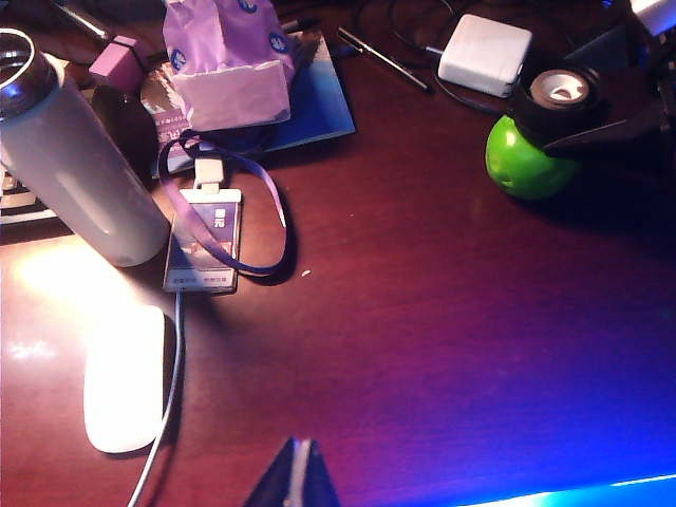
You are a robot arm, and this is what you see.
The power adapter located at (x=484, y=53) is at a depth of 49.4 centimetres.
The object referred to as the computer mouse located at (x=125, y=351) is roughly 11.1 centimetres long.
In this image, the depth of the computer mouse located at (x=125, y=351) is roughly 37.9 centimetres.
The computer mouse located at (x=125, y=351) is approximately 6.0 centimetres in width.
